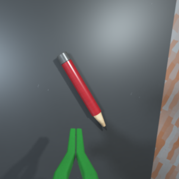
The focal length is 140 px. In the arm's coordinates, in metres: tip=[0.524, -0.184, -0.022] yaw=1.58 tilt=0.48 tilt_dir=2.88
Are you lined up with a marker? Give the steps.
Marker: at (81, 87)
Where the gripper would land: (70, 114)
Offset right in the image ~ 0.013 m
Offset up in the image ~ 0.044 m
Image right, in the arm's axes = (cos(yaw), sin(yaw)) = (cos(1.58), sin(1.58)) = (-0.009, 1.000)
Image up, in the arm's axes = (-sin(yaw), cos(yaw)) = (-1.000, -0.009)
Move = offset right * image right + offset up * image up = 0.013 * (-0.009, 1.000) + 0.044 * (-1.000, -0.009) = (-0.044, 0.013) m
Goal = tip + move = (0.524, -0.184) + (-0.044, 0.013) = (0.480, -0.171) m
Length of the move = sqrt((-0.044)**2 + 0.013**2) = 0.046 m
Lined up (within 0.02 m)? 0.046 >= 0.02, so no
